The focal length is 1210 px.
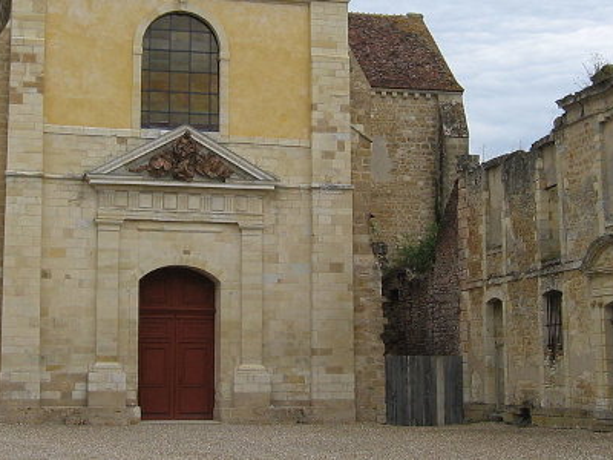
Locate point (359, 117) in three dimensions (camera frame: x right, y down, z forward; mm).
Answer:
(934, -1991, 21471)

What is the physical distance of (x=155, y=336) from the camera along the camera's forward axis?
20.0 m

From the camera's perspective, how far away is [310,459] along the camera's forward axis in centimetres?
1339

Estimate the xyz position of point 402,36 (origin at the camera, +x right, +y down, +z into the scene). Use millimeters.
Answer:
(2667, -5400, 33861)

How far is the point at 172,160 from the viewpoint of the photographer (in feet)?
64.8

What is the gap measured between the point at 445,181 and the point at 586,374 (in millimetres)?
14089

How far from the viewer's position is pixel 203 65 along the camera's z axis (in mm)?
20568

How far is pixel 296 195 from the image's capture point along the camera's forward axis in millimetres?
20500

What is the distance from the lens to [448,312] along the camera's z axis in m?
24.7

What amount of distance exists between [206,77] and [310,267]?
3.68 meters

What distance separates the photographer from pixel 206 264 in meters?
19.9

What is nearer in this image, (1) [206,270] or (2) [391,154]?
(1) [206,270]

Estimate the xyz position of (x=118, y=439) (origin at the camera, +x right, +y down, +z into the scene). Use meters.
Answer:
(-2.50, 2.78, 16.10)

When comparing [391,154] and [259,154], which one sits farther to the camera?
[391,154]

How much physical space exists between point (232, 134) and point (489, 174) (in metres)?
4.97

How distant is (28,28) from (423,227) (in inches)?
585

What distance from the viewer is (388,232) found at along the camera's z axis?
104ft

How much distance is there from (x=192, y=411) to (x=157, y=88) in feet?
17.8

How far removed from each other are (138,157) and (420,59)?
15397 millimetres

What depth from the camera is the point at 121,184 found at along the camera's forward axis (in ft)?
64.0

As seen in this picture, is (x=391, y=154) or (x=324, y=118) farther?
(x=391, y=154)
